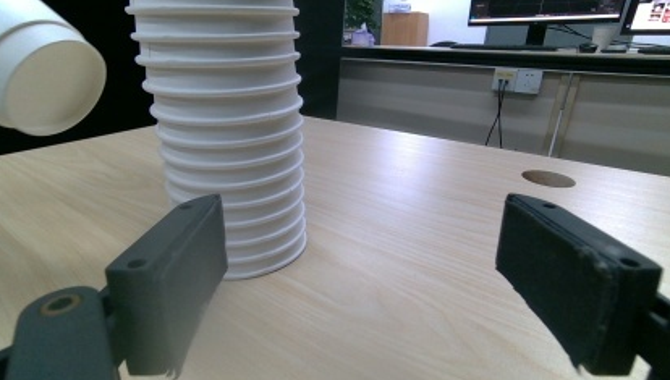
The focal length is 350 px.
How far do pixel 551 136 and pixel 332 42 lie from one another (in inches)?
36.93

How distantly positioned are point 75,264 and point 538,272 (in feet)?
0.852

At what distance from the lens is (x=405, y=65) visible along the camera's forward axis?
1.614 metres

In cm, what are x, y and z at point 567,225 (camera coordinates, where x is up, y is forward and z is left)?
(-0.8, 8.0, -5.2)

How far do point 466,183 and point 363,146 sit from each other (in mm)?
154

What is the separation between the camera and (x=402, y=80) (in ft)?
5.410

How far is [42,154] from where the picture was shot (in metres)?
0.432

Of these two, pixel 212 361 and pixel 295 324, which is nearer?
pixel 212 361

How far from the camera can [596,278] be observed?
67mm

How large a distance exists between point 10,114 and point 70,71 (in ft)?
0.118

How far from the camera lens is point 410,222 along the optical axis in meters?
0.281

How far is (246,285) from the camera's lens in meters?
0.206

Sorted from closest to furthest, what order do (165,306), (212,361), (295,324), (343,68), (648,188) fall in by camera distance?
(165,306)
(212,361)
(295,324)
(648,188)
(343,68)

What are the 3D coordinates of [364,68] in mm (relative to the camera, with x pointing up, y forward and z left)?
(600, 1740, -148)

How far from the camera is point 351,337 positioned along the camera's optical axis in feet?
0.565

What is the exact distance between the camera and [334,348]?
166 millimetres

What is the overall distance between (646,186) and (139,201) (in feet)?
1.614

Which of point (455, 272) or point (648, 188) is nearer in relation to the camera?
point (455, 272)

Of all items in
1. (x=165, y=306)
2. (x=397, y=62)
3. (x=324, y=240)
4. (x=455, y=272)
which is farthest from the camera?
(x=397, y=62)

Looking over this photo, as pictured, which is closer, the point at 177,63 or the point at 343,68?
the point at 177,63

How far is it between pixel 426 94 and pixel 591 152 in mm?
680

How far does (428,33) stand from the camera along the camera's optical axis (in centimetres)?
436.5

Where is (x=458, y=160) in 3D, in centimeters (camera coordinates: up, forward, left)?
(3.5, 41.9, -14.7)
